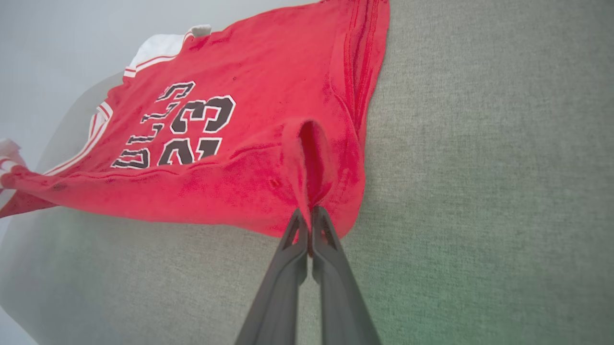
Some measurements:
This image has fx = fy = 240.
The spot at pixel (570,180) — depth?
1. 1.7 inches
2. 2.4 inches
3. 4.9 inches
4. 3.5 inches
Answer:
3
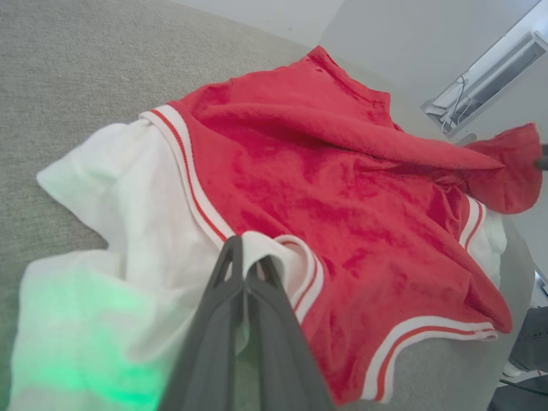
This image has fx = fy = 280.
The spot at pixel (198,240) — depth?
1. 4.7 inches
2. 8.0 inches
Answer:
1
